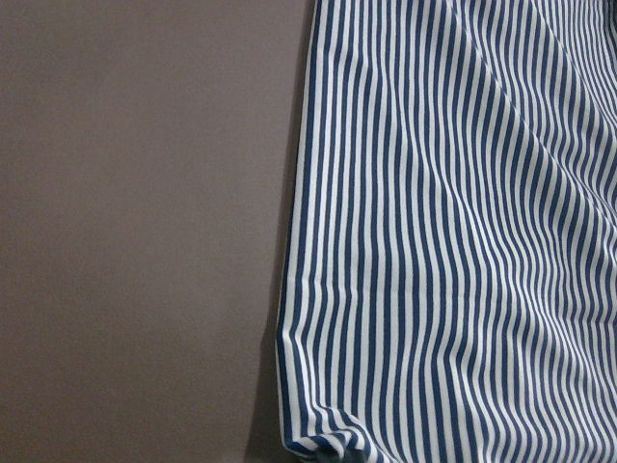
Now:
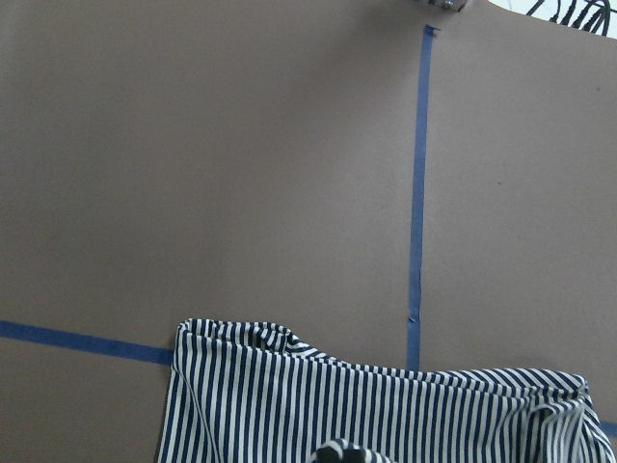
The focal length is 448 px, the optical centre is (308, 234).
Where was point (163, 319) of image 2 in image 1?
out of view
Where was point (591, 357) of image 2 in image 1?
out of view
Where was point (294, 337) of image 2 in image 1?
out of view
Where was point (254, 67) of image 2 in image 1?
out of view
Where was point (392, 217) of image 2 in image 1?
out of view
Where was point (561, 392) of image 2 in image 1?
out of view
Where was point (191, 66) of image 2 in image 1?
out of view
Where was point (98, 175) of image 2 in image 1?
out of view
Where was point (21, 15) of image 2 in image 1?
out of view
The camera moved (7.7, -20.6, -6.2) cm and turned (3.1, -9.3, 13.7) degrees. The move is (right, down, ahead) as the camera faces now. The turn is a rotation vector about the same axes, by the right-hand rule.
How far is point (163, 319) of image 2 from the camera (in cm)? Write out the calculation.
In image 1: out of view, so can't triangulate
Depth by eye ≈ 30.7 cm
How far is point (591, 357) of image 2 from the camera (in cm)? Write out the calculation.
In image 1: out of view, so can't triangulate
Depth by eye ≈ 35.0 cm
